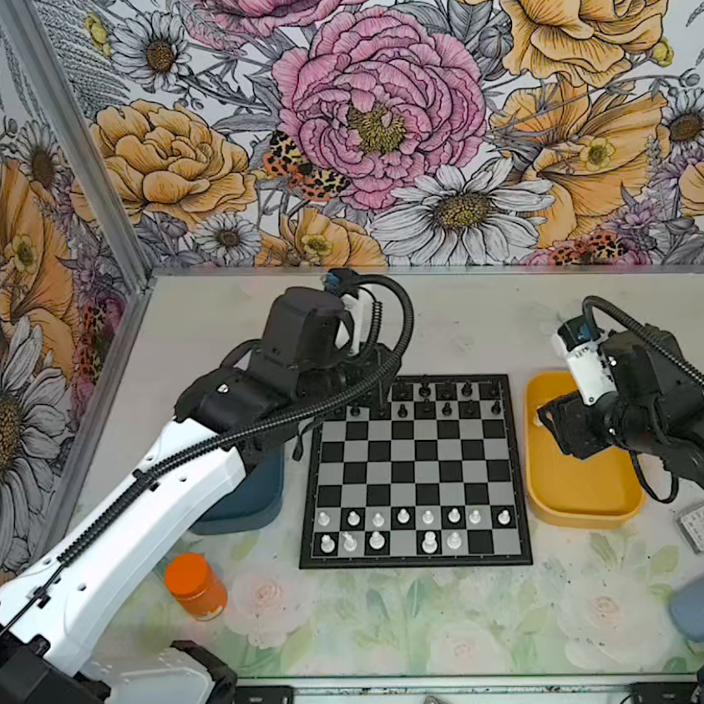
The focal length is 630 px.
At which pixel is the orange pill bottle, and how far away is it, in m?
(198, 590), 0.762 m
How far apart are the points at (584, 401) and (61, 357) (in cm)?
78.5
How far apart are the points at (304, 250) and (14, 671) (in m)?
0.93
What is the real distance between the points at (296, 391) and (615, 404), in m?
0.33
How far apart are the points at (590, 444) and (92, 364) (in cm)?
86.6
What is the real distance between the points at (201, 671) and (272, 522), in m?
0.27
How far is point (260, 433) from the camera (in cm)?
51.6
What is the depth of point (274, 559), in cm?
88.4
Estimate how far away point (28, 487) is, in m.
0.92
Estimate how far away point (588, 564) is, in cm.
86.8
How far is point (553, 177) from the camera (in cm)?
110.9
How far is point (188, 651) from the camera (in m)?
0.66
